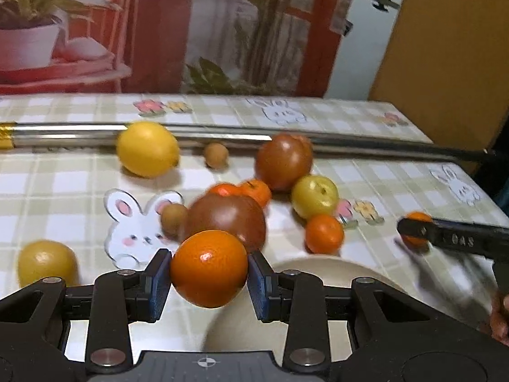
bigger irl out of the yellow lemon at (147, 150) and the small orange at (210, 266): the yellow lemon
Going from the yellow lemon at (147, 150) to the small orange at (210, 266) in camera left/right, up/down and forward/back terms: 57 mm right, 59 mm down and 181 mm back.
